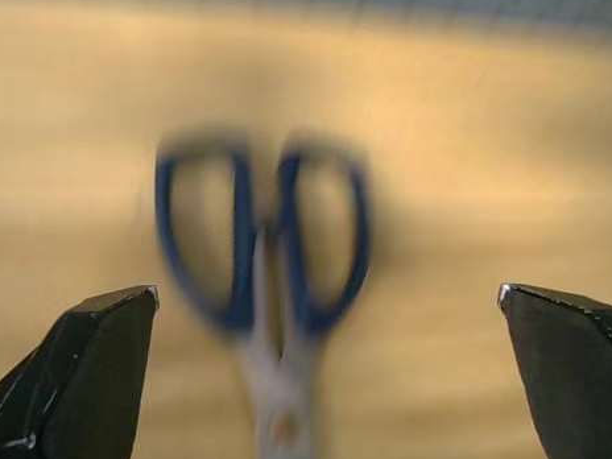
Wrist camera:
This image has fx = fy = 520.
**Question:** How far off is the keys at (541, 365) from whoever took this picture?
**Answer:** not found

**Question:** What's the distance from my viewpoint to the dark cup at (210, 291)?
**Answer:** can't see any dark cup

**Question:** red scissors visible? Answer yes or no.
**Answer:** no

**Question:** Estimate depth: the scissors at (263, 256).
**Answer:** 189 millimeters

